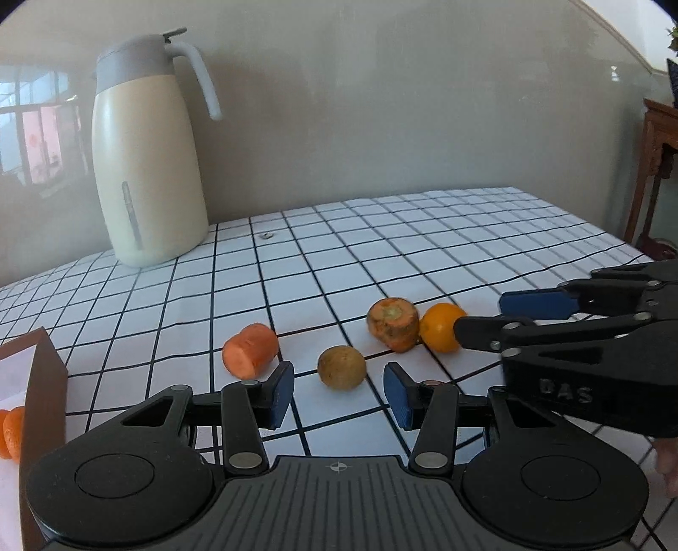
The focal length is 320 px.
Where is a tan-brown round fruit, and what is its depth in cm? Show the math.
Location: (342, 368)
Edges: (317, 367), (366, 367)
Size in the image = 366 - 317 = 49 px
Actual size ≈ 2.7 cm
Distance = focal length * actual size / size in the image = 320 * 2.7 / 49 = 17.6 cm
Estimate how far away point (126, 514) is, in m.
0.037
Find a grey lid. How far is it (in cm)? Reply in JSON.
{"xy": [142, 56], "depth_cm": 21.2}
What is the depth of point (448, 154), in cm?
49.5
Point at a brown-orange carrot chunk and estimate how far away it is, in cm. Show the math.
Location: (248, 351)
Edges: (233, 336), (267, 364)
Size in the image = sqrt((267 - 233)^2 + (364 - 336)^2) = 44 px
Actual size ≈ 2.6 cm
Distance = focal length * actual size / size in the image = 320 * 2.6 / 44 = 18.9 cm
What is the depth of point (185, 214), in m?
0.324
